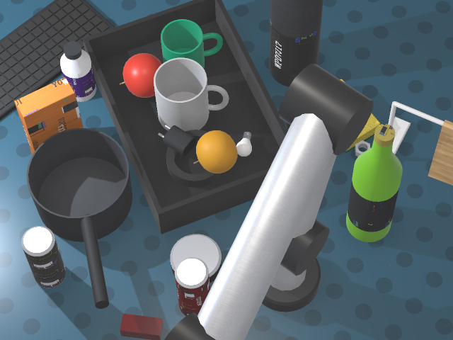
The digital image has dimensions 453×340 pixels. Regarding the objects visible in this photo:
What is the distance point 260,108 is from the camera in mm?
2178

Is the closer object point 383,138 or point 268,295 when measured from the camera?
point 383,138

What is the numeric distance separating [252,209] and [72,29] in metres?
0.798

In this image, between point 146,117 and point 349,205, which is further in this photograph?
point 146,117

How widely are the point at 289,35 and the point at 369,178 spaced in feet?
1.061

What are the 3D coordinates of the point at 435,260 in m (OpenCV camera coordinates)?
(0.349, 0.151, 2.033)

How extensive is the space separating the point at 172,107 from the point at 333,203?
0.320 m

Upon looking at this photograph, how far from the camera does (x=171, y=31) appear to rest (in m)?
2.182

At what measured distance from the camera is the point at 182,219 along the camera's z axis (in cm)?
205.3

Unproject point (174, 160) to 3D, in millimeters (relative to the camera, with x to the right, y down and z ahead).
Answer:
(-91, -17, 2131)

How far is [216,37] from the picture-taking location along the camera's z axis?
2167mm

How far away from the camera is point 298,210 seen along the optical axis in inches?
62.47

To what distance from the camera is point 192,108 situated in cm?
208.5

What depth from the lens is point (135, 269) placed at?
203.6 cm

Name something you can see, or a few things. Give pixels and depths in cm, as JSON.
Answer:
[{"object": "bulb", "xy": [245, 145], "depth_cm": 211.0}]

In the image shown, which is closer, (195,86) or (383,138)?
(383,138)

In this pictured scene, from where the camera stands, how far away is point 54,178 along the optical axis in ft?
6.946

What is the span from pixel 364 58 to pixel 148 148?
1.416 ft
